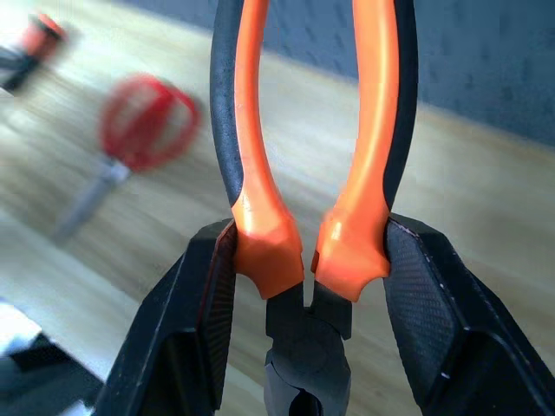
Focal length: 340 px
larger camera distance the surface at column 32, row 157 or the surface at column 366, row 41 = the surface at column 32, row 157
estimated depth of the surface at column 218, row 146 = 9 cm
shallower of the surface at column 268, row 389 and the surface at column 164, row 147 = the surface at column 268, row 389
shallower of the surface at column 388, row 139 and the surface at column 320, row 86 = the surface at column 388, row 139
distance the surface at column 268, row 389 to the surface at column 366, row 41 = 9 cm
